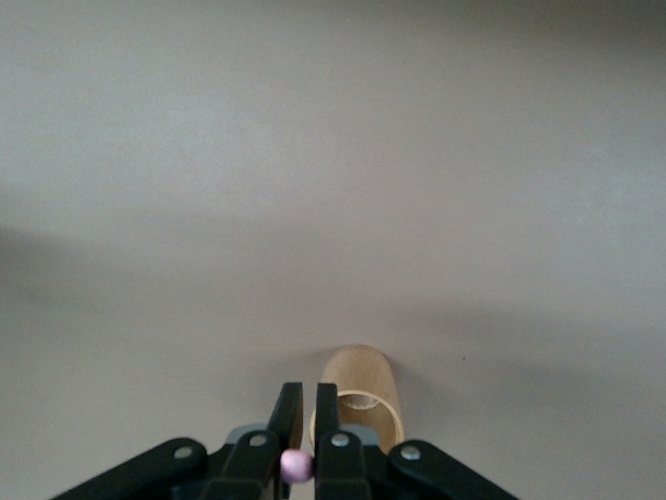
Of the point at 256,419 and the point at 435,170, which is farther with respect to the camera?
the point at 256,419

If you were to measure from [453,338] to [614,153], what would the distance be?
262 mm

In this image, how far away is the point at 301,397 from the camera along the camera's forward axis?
0.156 m

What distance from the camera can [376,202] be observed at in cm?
46.5

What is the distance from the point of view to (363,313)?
18.85 inches

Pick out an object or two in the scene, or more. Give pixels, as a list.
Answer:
- holder (364,394)

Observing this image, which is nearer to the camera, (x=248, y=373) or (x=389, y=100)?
(x=389, y=100)

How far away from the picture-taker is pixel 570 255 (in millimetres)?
457

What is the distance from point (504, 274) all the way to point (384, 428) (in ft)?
0.690

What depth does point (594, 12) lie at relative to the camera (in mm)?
431

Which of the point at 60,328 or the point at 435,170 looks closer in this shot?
the point at 435,170

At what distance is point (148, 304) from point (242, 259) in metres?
0.125

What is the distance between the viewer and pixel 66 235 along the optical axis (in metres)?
0.492

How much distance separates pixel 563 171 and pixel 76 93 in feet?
1.780

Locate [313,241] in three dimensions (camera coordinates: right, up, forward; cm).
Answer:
(-2.2, 1.0, 47.4)

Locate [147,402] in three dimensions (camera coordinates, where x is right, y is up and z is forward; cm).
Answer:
(-22.4, -18.3, 50.7)

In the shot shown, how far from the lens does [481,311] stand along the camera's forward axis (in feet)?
1.541

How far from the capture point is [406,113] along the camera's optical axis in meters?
0.453
